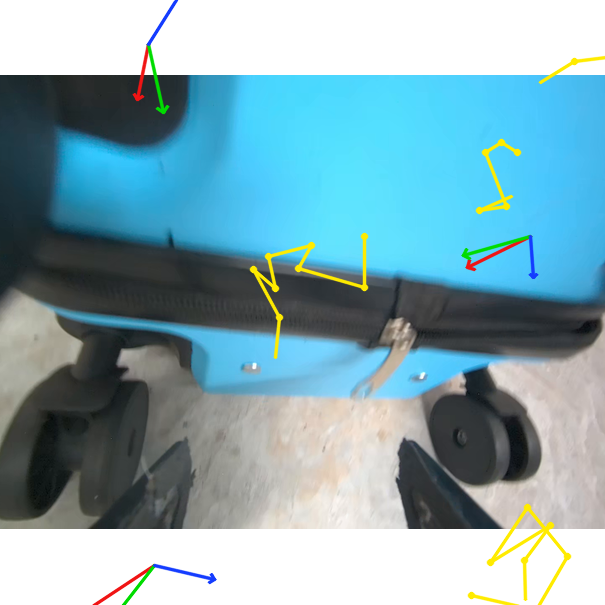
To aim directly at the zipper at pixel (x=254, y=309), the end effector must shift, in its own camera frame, up.
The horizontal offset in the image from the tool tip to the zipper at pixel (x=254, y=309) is 1.4 centimeters left.
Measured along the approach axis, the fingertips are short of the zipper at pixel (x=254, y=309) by 2.8 centimeters.
